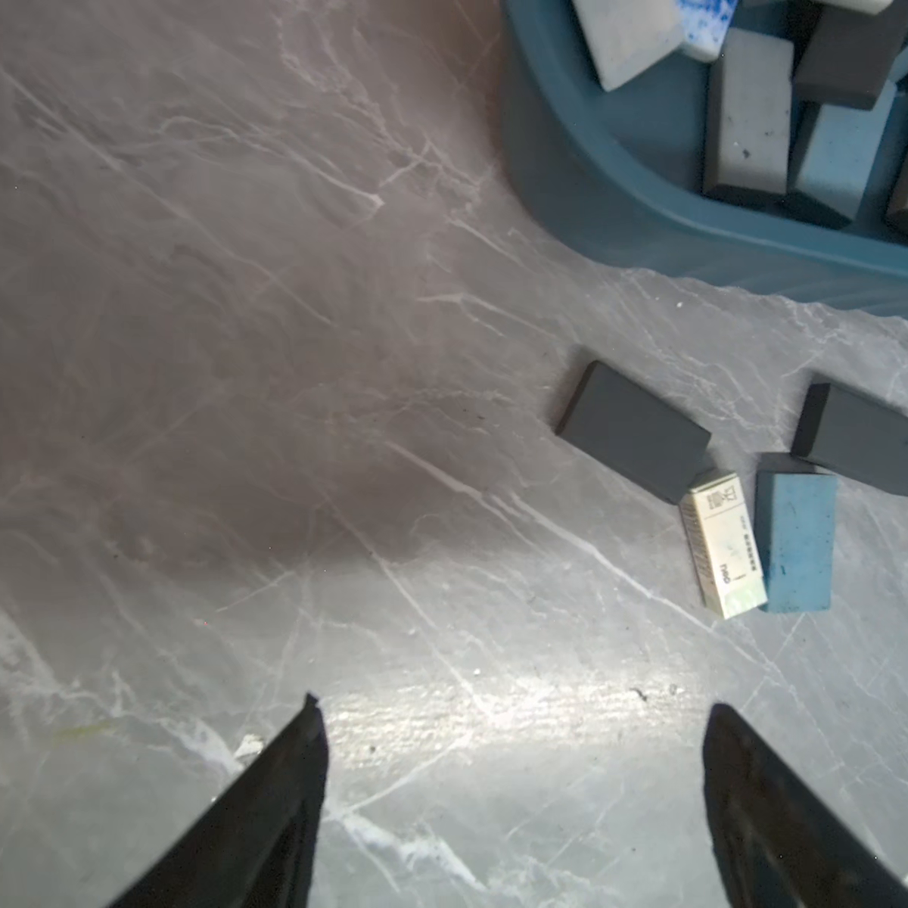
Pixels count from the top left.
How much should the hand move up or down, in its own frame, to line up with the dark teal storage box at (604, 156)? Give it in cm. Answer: The gripper should go 9.0 centimeters up.
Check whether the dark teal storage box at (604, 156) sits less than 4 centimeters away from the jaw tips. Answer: Nope
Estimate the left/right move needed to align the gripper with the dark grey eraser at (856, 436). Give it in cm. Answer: Something like 11.5 centimeters right.
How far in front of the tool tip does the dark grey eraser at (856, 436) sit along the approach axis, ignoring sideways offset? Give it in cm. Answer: About 9.4 centimeters.
